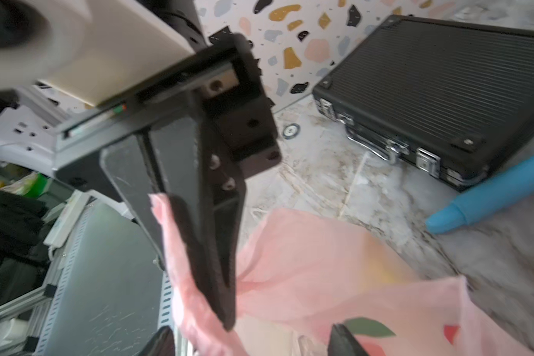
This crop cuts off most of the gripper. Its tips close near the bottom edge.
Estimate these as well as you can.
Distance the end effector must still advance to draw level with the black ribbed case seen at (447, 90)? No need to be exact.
approx. 0.31 m

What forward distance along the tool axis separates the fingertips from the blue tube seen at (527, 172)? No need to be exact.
approx. 0.20 m

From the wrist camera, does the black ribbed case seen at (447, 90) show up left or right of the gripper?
right

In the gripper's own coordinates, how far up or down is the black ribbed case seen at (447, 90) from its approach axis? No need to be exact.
up: 0.05 m

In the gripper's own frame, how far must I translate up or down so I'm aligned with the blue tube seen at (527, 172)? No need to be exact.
down: 0.02 m

